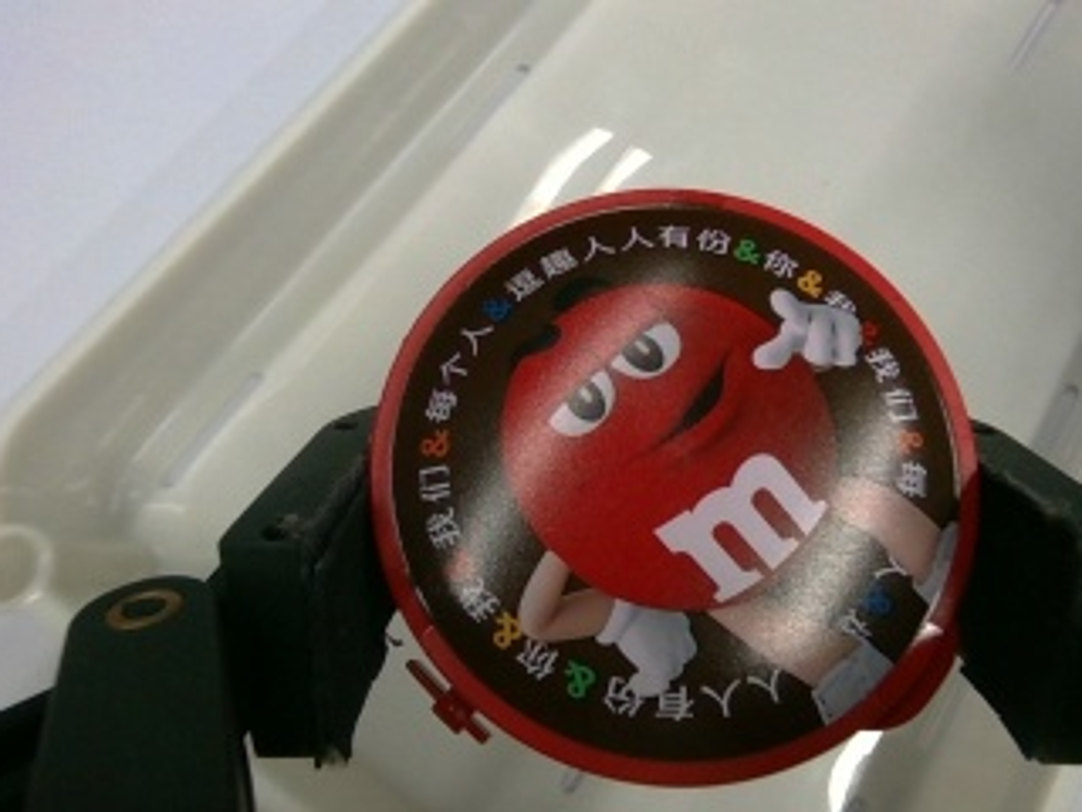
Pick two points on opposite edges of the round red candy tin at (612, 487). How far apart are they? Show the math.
Actual span: about 6.2 cm
Endpoints: (373, 487), (968, 487)
Apparent span = 968 - 373 = 595 px
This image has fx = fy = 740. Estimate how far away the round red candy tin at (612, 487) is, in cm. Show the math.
Depth = focal length * actual span / apparent span = 740 * 6.2 / 595 = 7.7 cm
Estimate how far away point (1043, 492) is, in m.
0.074
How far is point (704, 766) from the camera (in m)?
0.070
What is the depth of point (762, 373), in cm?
7.7
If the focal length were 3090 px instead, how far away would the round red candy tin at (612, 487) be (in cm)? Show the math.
Depth = focal length * actual span / apparent span = 3090 * 6.2 / 595 = 32.2 cm
